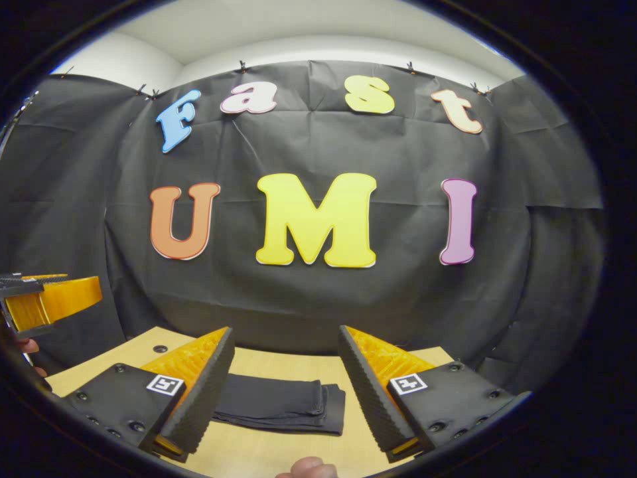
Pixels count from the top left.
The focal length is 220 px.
**Question:** What's the range from the camera to the spot at 249,190? [millimeters]
**Answer:** 632

**Question:** Distance of the spot at 351,241 relative to the spot at 419,349? [millimeters]
**Answer:** 521

**Question:** Along the viewing direction, how far away is the spot at 131,238? [millimeters]
**Answer:** 633

**Question:** depth from camera for the spot at 419,349
[millimeters]
**Answer:** 611

